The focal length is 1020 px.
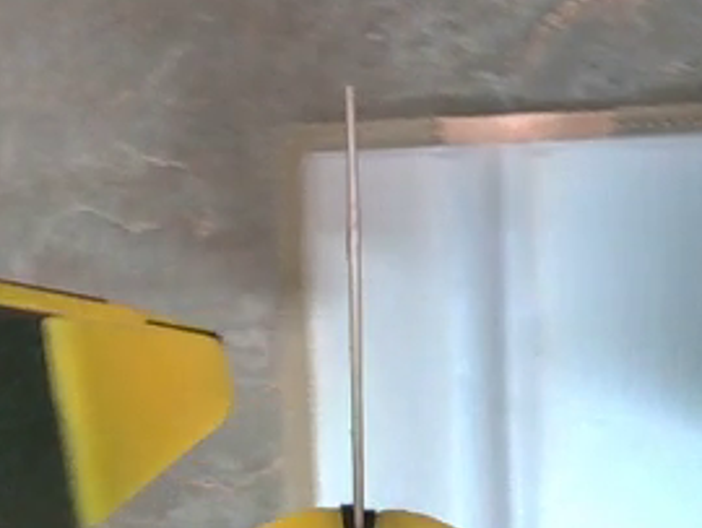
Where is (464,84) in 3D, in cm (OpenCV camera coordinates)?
(2.3, -3.7, 20.6)

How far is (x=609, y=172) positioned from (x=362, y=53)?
0.077 meters

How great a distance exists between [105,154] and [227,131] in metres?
0.078

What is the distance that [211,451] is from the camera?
0.984ft

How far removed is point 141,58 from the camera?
0.315 m

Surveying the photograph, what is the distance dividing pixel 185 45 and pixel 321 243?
84 millimetres

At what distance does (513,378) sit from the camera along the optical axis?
19.3 centimetres

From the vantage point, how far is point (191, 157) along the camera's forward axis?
29.6 centimetres

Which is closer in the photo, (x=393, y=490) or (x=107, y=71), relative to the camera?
(x=393, y=490)

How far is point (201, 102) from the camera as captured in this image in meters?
0.289

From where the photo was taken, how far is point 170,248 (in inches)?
12.22

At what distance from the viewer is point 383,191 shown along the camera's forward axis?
0.747 ft

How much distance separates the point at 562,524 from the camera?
186 millimetres

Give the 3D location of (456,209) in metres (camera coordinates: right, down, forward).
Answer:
(0.022, -0.011, 0.207)

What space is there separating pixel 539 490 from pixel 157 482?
0.563 ft

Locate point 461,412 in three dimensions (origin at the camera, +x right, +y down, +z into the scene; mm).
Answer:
(22, 29, 205)

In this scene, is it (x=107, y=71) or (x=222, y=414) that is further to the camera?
(x=107, y=71)

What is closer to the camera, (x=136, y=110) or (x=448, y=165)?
(x=448, y=165)

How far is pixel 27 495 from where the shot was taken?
169 mm

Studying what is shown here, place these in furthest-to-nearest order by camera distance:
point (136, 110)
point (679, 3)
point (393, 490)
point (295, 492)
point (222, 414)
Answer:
point (136, 110) → point (295, 492) → point (393, 490) → point (222, 414) → point (679, 3)

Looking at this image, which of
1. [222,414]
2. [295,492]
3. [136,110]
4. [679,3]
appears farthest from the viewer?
[136,110]

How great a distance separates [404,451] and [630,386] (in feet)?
0.206
